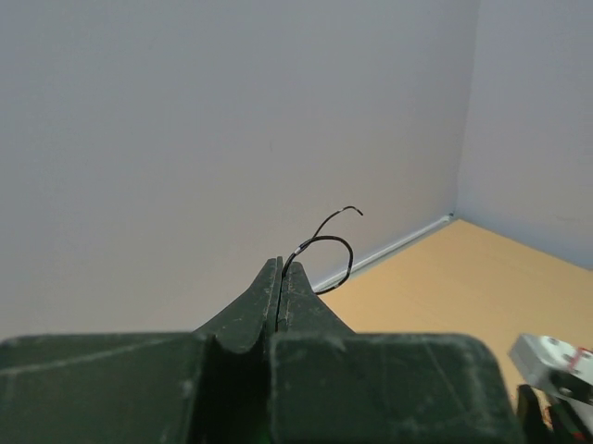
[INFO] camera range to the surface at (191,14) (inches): 18
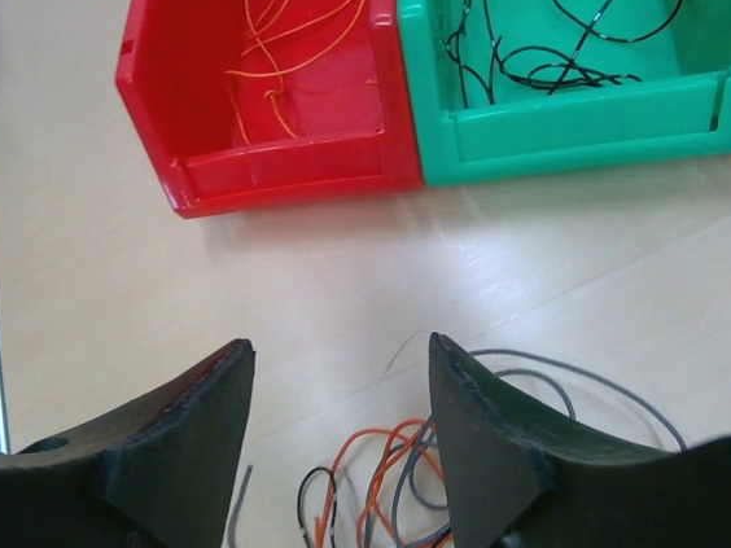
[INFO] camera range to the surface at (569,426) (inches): 3
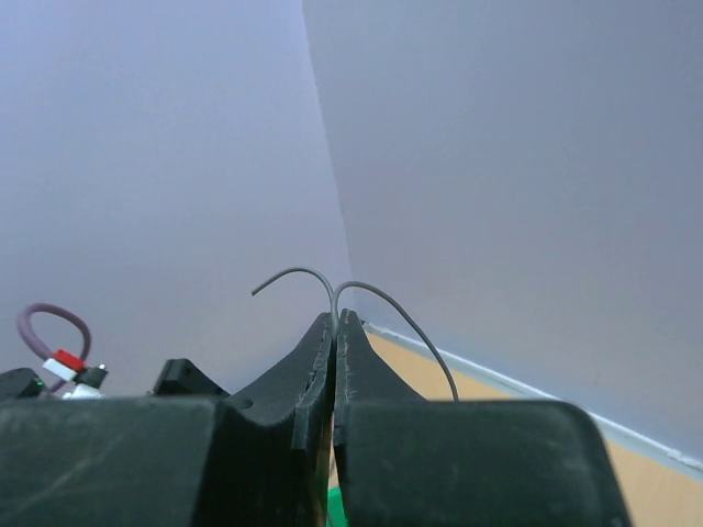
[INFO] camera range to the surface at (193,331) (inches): 29
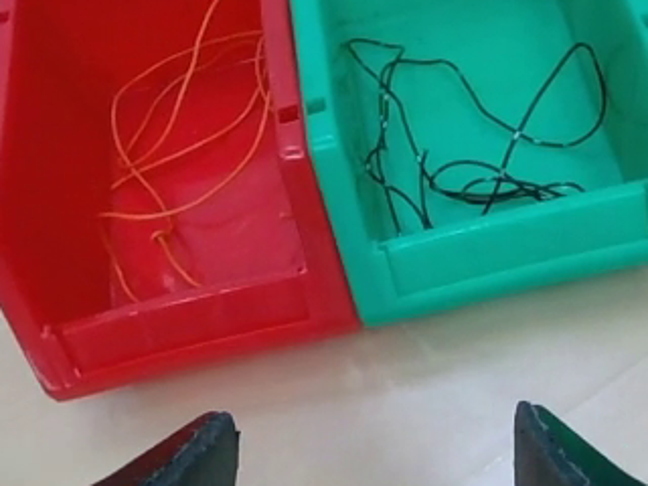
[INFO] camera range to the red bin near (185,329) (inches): 11
